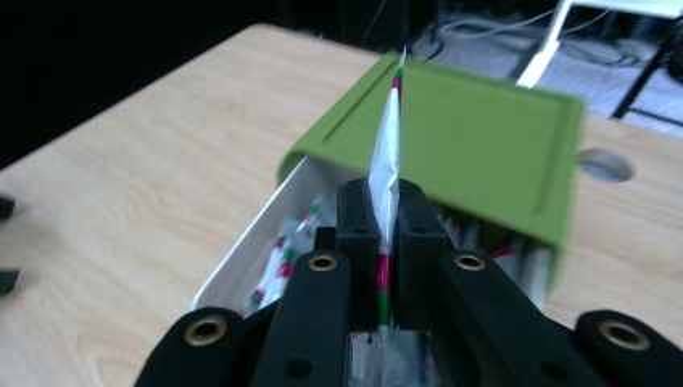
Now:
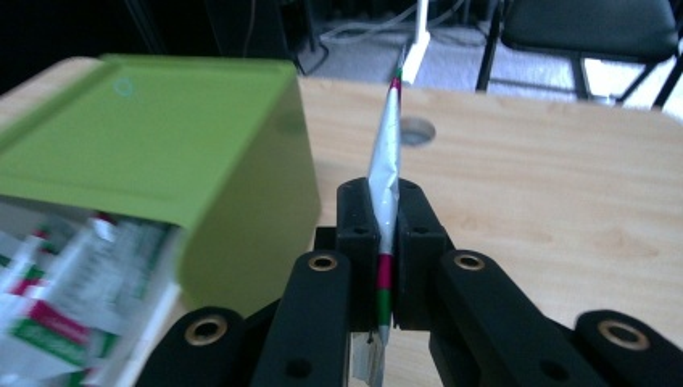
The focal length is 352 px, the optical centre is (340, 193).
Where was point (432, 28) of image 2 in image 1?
[562, 37]
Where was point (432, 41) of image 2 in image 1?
[559, 51]
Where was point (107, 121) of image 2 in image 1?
[416, 121]
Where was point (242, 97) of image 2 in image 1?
[539, 123]
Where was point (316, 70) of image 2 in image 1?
[428, 62]
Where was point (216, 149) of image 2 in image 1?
[540, 172]
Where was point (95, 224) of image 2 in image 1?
hidden
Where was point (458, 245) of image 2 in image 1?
[667, 295]
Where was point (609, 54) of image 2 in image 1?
out of view
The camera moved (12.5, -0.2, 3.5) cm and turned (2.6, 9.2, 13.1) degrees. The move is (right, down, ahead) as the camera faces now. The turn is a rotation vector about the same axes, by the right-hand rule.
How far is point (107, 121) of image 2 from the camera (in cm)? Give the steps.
Match in image 1: (416, 121)
Lens distortion: small
Without the rotation = (416, 121) rotated by (-2.6, -9.2, -13.1) degrees = (343, 130)
Disparity in x = 343 − 107 = 236 px
Pixels from centre = 343 − 340 = 3 px
Depth = (focal length × move right − pixels from centre × move ahead) ÷ disparity = (352 × 12.5 − 3 × 3.5) ÷ 236 = (4400 − 10.5) ÷ 236 = 4389.5 ÷ 236 = 18.6 cm
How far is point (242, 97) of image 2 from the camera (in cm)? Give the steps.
Match in image 1: (539, 123)
Lens distortion: small
Without the rotation = (539, 123) rotated by (-2.6, -9.2, -13.1) degrees = (452, 110)
Disparity in x = 452 − 242 = 210 px
Pixels from centre = 452 − 340 = 112 px
Depth = (focal length × move right − pixels from centre × move ahead) ÷ disparity = (352 × 12.5 − 112 × 3.5) ÷ 210 = (4400 − 392) ÷ 210 = 4008 ÷ 210 = 19.1 cm
